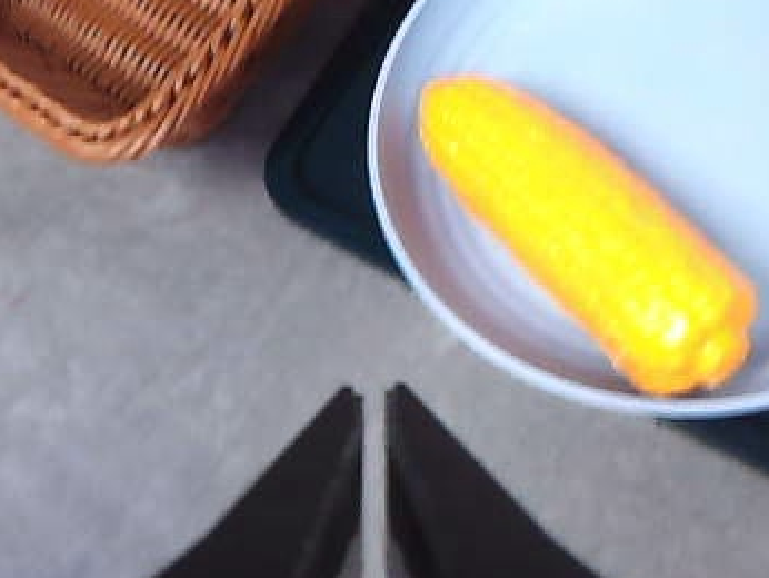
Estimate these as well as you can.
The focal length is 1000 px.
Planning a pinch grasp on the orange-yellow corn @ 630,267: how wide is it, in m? 0.043 m
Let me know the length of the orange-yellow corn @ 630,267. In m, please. 0.136 m
